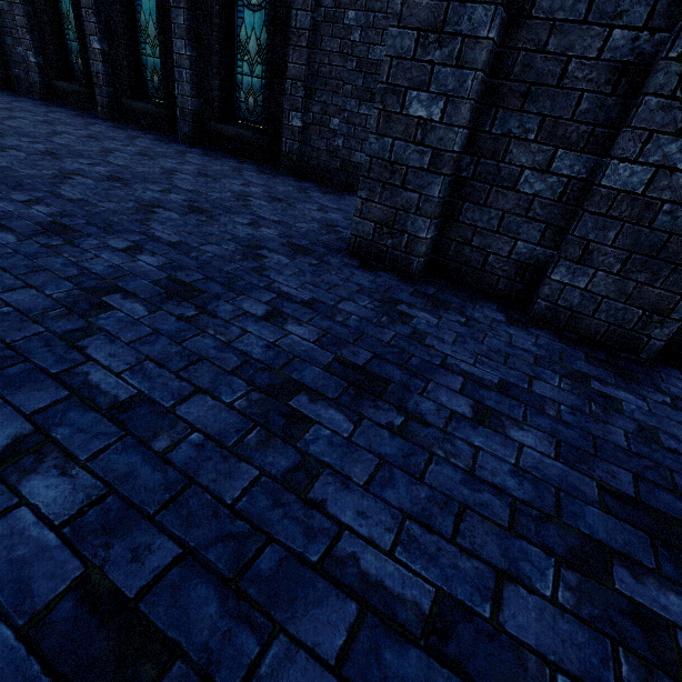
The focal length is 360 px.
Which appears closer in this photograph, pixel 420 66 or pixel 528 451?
pixel 528 451

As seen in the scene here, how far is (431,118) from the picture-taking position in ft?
9.75

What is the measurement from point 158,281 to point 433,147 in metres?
2.50

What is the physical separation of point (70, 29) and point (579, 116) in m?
13.0

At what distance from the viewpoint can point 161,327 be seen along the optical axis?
2.16 metres

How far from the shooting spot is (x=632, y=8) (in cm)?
240

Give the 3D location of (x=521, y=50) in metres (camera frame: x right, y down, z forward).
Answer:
(1.39, -2.24, 2.75)

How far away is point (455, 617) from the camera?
3.72ft

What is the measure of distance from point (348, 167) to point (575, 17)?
4674 millimetres

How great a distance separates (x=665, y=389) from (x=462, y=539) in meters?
2.36

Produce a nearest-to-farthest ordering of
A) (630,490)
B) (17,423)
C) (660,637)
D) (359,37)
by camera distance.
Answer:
(660,637) < (17,423) < (630,490) < (359,37)

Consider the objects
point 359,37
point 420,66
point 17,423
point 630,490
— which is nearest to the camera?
point 17,423

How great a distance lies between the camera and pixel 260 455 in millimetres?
1513

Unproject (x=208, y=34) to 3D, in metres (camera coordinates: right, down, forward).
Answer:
(-2.74, -6.31, 7.38)

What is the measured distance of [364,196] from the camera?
351 cm

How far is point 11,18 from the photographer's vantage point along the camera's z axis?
9.76 meters

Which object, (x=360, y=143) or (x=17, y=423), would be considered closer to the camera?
(x=17, y=423)

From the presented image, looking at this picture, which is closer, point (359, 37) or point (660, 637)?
point (660, 637)

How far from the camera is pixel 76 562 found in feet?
3.53

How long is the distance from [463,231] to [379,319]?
57.5 inches

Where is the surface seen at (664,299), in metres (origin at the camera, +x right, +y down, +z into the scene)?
(2.45, -0.31, 2.69)

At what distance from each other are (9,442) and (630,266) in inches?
152

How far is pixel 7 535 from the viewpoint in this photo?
1103 mm
